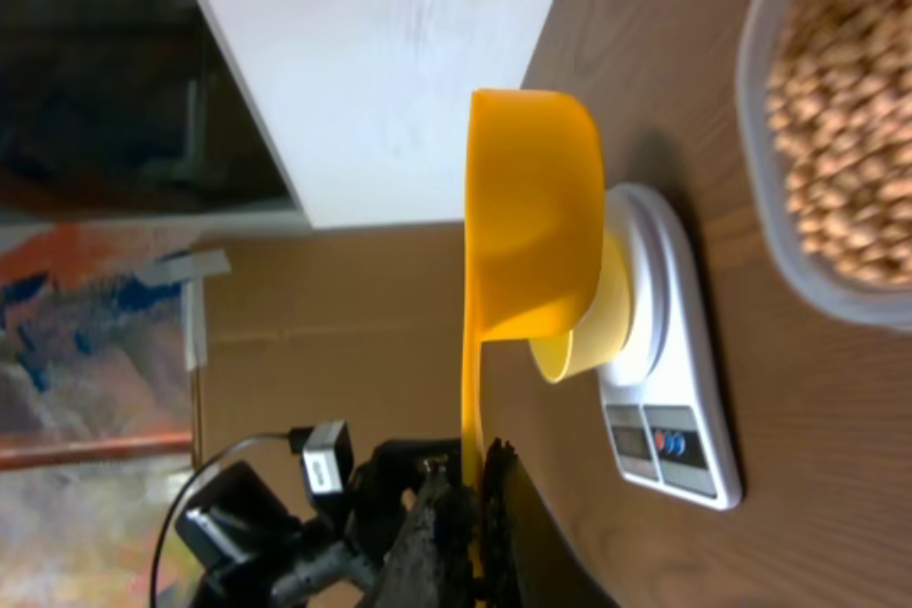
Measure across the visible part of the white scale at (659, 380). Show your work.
Actual size ~ 21.4 cm
Edges: (617, 187), (683, 499)
Size in pixels = sqrt((683 - 617)**2 + (499 - 187)**2) = 319 px
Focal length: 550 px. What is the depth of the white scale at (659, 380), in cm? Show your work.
Depth = focal length * actual size / size in pixels = 550 * 21.4 / 319 = 36.9 cm
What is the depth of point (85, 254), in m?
1.119
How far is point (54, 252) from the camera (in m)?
1.112
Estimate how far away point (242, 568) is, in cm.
44.5
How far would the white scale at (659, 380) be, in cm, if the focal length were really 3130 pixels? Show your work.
Depth = focal length * actual size / size in pixels = 3130 * 21.4 / 319 = 210.0 cm
